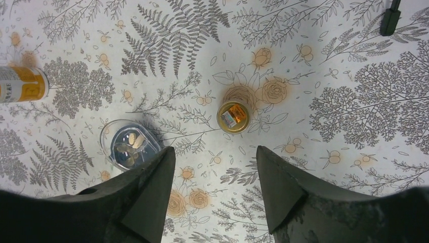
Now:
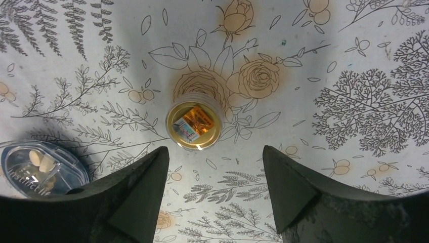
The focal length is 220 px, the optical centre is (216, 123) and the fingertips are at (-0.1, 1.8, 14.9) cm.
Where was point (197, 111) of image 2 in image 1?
[236, 106]
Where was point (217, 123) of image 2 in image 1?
[247, 117]
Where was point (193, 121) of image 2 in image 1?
[234, 113]
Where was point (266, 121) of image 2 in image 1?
[279, 119]
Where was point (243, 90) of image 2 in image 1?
[264, 98]
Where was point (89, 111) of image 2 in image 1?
[171, 109]
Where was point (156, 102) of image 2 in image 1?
[212, 104]
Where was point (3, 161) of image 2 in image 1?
[114, 139]
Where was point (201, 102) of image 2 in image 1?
[239, 102]
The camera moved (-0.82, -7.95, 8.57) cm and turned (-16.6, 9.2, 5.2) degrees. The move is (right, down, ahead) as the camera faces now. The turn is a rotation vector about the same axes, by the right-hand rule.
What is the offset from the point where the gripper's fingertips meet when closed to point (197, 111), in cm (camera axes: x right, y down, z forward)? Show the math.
Same point in image 1: (236, 106)
Lens distortion: small
Without the rotation = (236, 106) rotated by (16.6, -9.2, -5.2) degrees = (196, 38)
Disparity in y = 38 - 111 = -73 px
Pixels from centre = 38 - 123 = -85 px
Depth = (focal length * move down - pixels from centre * move ahead) / disparity = (220 * (-7.95) - (-85) * 8.57) / (-73) = (-1749 - (-728.45)) / (-73) = -1020.55 / (-73) = 14.0 cm
Right of the camera = (x - centre x) * depth / focal length = (197 - 216) * 14.0 / 220 = -1.2 cm
Down from the camera = (y - centre y) * depth / focal length = (111 - 123) * 14.0 / 220 = -0.8 cm
Offset = (right, down, depth) - fingertips = (-1.2, -0.8, 14.0) - (-0.1, 1.8, 14.9) = (-1.1, -2.6, -0.9) cm
Would closing now pinch that exact spot? no
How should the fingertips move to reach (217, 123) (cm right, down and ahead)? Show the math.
Same point in image 1: (247, 117)
Lens distortion: small
Without the rotation = (247, 117) rotated by (16.6, -9.2, -5.2) degrees = (208, 50)
Disparity in y = 50 - 123 = -73 px
Pixels from centre = 50 - 123 = -73 px
Depth = (focal length * move down - pixels from centre * move ahead) / disparity = (220 * (-7.95) - (-73) * 8.57) / (-73) = (-1749 - (-625.61)) / (-73) = -1123.39 / (-73) = 15.4 cm
Right of the camera = (x - centre x) * depth / focal length = (217 - 216) * 15.4 / 220 = 0.1 cm
Down from the camera = (y - centre y) * depth / focal length = (123 - 123) * 15.4 / 220 = 0.0 cm
Offset = (right, down, depth) - fingertips = (0.1, 0.0, 15.4) - (-0.1, 1.8, 14.9) = (0.2, -1.8, 0.5) cm
Would closing now pinch that exact spot? no
